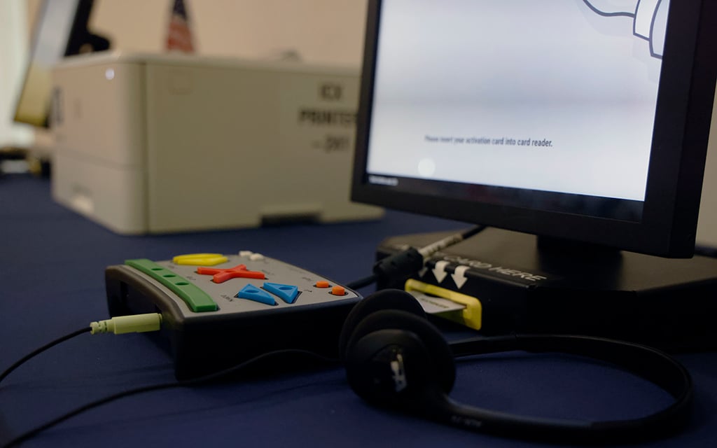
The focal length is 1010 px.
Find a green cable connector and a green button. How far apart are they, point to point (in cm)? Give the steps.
Green cable connector: at (127, 324), depth ≈ 54.6 cm
Green button: at (176, 285), depth ≈ 55.6 cm
Difference in the image plane ≈ 3.2 cm
Depth difference = 55.6 − 54.6 = 1.0 cm
Straight-line distance = √(difference in the image plane² + depth difference²) = √(3.2² + 1.0²) = 3.4 cm
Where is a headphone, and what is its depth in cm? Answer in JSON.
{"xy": [428, 372], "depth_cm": 47.8}
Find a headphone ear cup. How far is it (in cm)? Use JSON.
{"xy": [398, 358], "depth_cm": 47.5}
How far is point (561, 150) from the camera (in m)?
0.61
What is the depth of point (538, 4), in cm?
63.7
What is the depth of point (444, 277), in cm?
63.8
